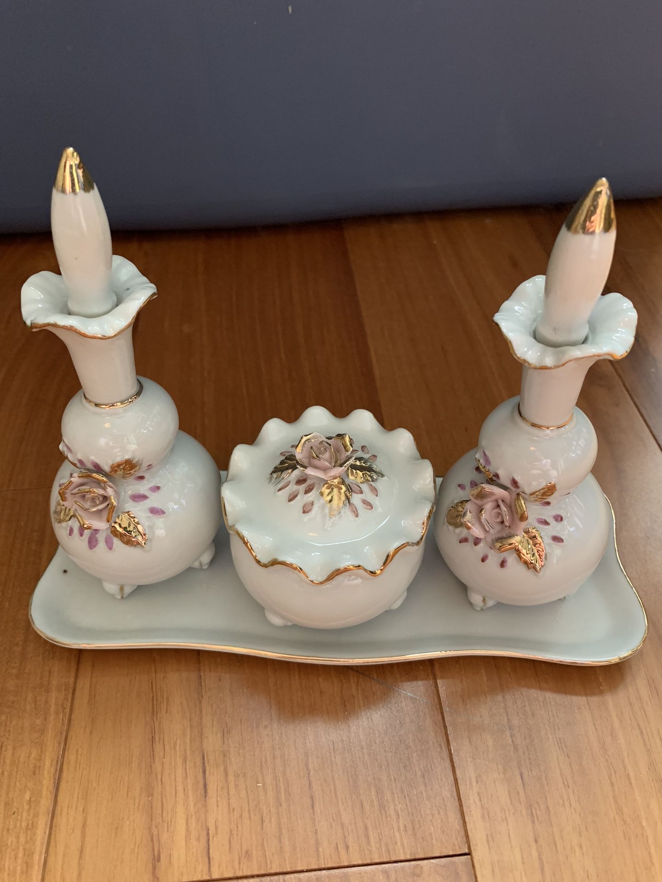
**Question:** Grasp planning: width of the gold-tipped bottle stopper at (82, 239)? Round it.
**Answer:** 2 cm

**Question:** The porcelain perfume bottle at (116, 413), length end to end? Round it.
**Answer:** 18 cm

**Question:** depth of the porcelain perfume bottle at (116, 413)
Round it.
**Answer:** 47 cm

